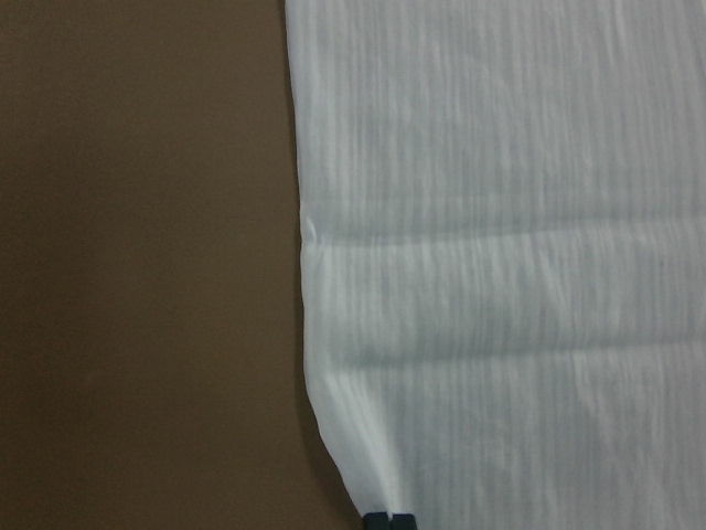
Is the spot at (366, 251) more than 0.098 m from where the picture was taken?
yes
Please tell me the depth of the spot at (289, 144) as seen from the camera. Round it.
approximately 0.18 m
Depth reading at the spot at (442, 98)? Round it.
approximately 0.18 m
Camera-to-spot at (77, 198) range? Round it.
approximately 0.18 m
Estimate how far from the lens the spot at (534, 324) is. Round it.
approximately 0.17 m
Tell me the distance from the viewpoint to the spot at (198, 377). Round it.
approximately 0.17 m
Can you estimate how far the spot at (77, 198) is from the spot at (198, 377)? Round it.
approximately 0.08 m
